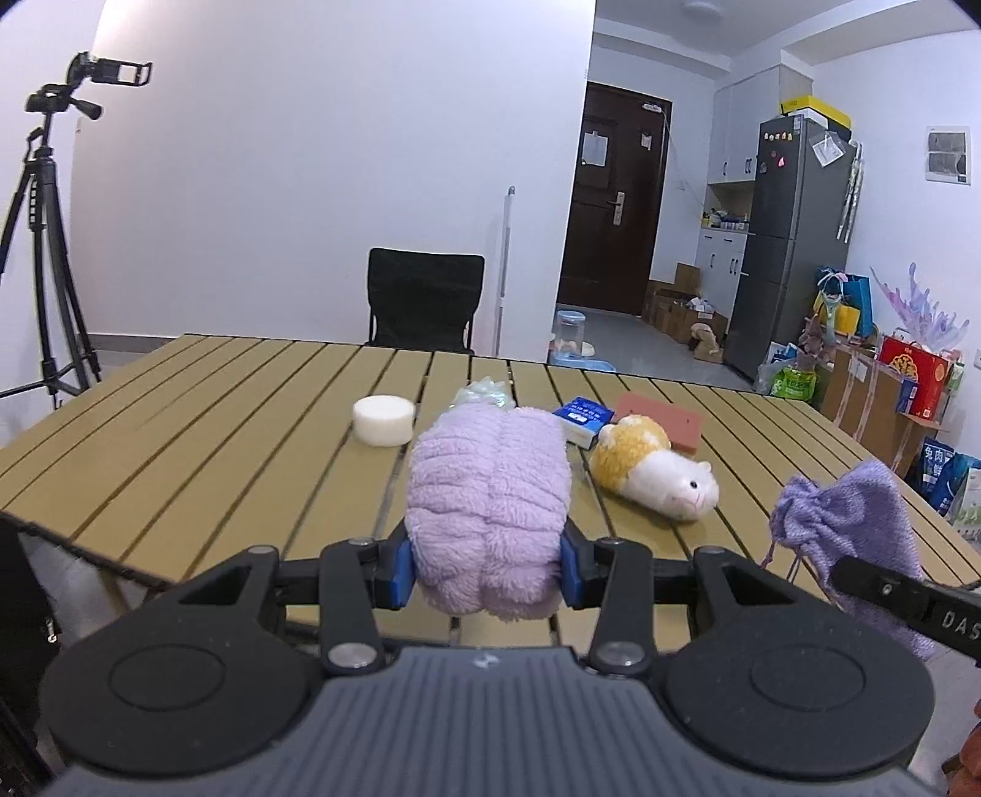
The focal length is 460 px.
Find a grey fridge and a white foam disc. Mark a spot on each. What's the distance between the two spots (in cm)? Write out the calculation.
Grey fridge: pixel (791, 246), depth ≈ 219.2 cm
White foam disc: pixel (384, 419), depth ≈ 42.4 cm
Offset in the image plane ≈ 215.5 cm
Depth offset = 219.2 − 42.4 = 176.8 cm
Distance = √(offset in the image plane² + depth offset²) = √(215.5² + 176.8²) = 278.7 cm
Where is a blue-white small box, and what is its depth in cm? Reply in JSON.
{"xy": [583, 419], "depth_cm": 47.7}
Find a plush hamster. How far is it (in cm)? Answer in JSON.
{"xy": [656, 469], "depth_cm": 35.6}
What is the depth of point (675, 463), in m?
0.355
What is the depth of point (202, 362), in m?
0.589
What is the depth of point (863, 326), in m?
1.951
